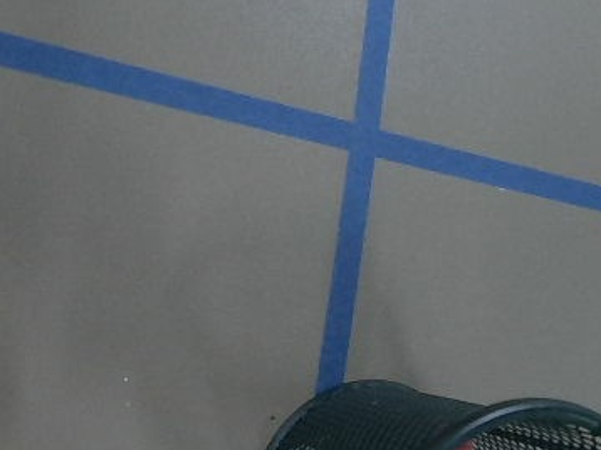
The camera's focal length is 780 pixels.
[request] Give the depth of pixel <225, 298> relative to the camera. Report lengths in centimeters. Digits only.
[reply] 25.3
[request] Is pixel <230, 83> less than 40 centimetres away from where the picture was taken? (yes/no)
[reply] yes
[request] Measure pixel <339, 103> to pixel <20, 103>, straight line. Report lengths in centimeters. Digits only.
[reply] 10.2
